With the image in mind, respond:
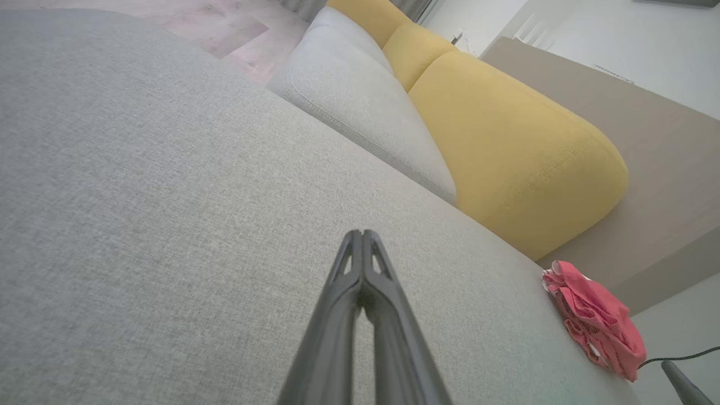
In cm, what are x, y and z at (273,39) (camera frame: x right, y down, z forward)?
(-60.6, -122.6, 189.1)

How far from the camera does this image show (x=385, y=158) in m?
0.66

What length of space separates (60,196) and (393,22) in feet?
9.45

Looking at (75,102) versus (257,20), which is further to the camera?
(257,20)

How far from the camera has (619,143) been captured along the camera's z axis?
81.3 centimetres

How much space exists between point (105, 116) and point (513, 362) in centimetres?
42.5

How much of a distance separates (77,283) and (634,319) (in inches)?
47.97

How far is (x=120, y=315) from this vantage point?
127 mm

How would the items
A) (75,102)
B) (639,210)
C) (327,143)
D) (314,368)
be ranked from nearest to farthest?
(314,368)
(75,102)
(327,143)
(639,210)

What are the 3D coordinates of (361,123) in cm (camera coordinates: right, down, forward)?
(0.5, -20.8, 62.7)

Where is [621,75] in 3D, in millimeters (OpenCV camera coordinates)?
(1173, -623, 1168)

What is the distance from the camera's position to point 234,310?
0.518ft

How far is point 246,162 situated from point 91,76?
138mm

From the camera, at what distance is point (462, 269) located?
341 millimetres

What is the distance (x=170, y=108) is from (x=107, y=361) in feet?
0.67

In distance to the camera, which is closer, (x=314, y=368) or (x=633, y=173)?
(x=314, y=368)

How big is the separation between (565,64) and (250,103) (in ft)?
4.48

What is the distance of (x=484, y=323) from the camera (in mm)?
294

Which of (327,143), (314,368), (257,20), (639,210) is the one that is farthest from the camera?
(257,20)

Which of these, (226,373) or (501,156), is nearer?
(226,373)

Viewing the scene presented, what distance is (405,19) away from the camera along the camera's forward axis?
2.45m

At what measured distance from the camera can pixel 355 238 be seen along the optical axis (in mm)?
97

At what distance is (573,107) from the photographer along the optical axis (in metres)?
1.01
